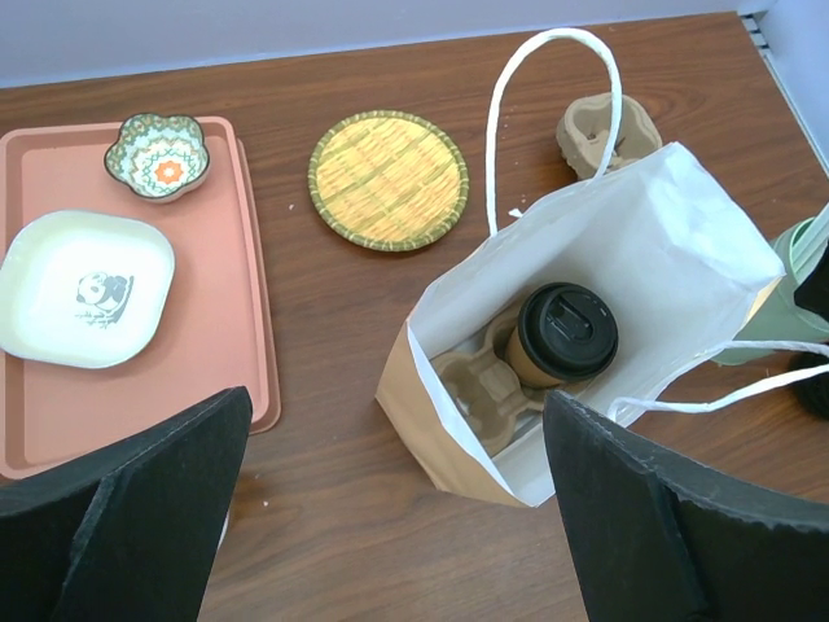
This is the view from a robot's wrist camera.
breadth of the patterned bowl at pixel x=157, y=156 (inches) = 3.9
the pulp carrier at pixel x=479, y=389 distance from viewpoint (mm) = 485
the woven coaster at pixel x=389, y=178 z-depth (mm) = 578
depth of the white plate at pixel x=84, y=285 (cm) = 48.2
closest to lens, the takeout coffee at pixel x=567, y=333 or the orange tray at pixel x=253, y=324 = takeout coffee
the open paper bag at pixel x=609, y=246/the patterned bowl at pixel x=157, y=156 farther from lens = patterned bowl
